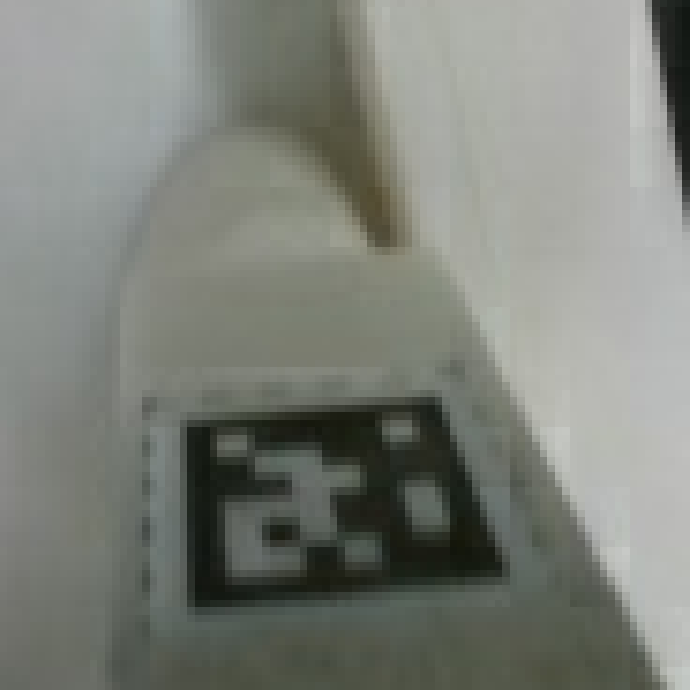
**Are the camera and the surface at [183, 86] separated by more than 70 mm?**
yep

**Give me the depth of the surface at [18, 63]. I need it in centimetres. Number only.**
13.7

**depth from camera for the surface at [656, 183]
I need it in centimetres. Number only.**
12.8

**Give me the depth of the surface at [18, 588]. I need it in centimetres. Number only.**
14.8

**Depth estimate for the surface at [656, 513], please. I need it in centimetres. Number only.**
13.6

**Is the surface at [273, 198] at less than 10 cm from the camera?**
nope

